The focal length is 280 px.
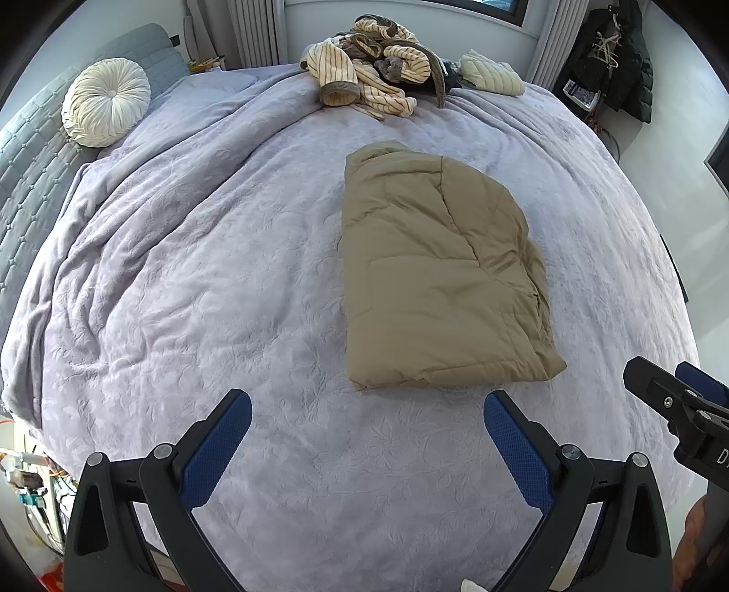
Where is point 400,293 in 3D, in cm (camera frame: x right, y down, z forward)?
(3.5, -1.9, 28.7)

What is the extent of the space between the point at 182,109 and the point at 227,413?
1.040 meters

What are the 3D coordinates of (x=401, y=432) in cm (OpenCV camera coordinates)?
(4.4, 14.9, 32.3)

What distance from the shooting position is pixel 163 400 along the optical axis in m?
0.324

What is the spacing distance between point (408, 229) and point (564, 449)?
0.905ft

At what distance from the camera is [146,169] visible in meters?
0.482

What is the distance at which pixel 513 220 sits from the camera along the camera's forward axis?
0.321 metres

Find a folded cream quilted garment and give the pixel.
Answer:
[489, 74]

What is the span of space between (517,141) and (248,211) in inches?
28.79

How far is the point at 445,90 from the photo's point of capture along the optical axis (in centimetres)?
68.5

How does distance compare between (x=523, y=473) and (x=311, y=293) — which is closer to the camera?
(x=523, y=473)

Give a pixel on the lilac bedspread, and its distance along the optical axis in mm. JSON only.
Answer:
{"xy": [204, 273], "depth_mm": 426}

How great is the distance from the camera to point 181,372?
0.348 meters

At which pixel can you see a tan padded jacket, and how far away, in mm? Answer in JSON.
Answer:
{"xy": [433, 273], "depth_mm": 292}

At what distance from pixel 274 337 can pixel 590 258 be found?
62.5 cm

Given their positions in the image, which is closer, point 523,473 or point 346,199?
point 523,473

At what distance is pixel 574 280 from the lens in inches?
16.76

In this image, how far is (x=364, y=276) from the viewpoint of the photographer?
313mm

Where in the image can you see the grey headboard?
[27, 150]

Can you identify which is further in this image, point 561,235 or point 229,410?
point 561,235

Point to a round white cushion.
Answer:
(107, 102)

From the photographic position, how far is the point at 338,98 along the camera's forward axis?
0.636 meters
